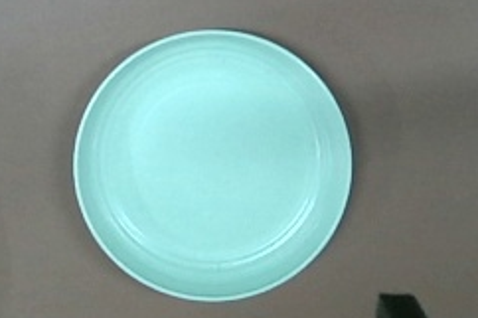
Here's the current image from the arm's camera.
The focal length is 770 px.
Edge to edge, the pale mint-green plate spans 20.1 cm.
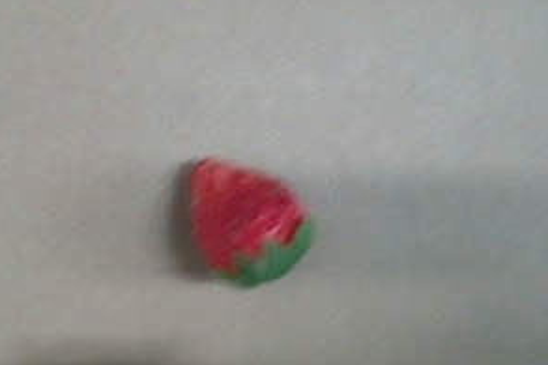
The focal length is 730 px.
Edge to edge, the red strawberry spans 3.2 cm.
